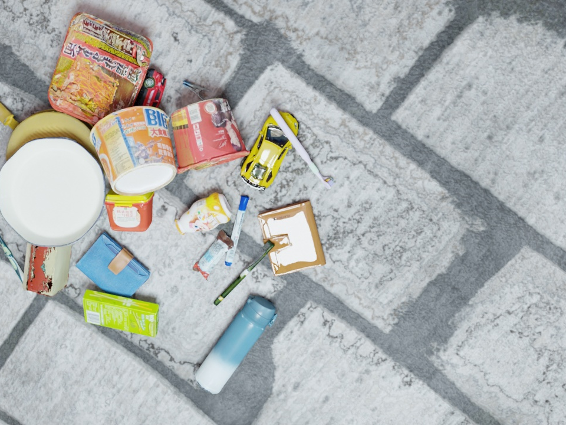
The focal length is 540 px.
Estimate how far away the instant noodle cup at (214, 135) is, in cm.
99.0
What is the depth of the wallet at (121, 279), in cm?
111.9
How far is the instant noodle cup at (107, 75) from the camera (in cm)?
101.6
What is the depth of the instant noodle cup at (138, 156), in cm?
98.7
